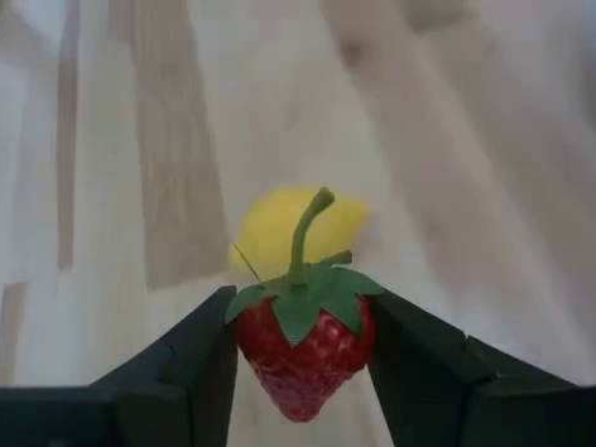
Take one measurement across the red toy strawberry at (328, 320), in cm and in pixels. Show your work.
Physical size ≈ 2.7 cm
Edge pixels: (277, 279), (370, 354)
Size in the image = √((370 - 277)² + (354 - 279)²) = 119 px
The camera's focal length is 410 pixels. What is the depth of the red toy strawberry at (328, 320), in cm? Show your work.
Distance = focal length · physical size / size in the image = 410 · 2.7 / 119 = 9.3 cm
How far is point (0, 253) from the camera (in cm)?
24.3
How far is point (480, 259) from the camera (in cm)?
18.1
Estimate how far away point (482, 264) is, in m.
0.180
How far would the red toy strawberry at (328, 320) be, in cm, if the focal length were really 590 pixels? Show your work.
Distance = focal length · physical size / size in the image = 590 · 2.7 / 119 = 13.4 cm
